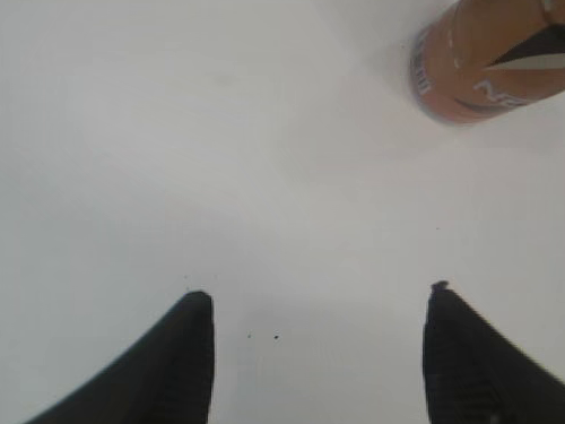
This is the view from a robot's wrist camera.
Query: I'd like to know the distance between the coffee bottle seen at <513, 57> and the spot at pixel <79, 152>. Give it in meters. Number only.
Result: 0.191
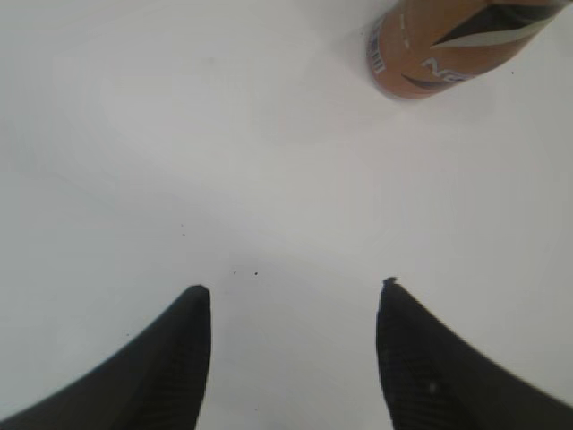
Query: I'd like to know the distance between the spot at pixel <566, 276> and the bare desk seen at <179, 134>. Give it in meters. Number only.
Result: 0.273
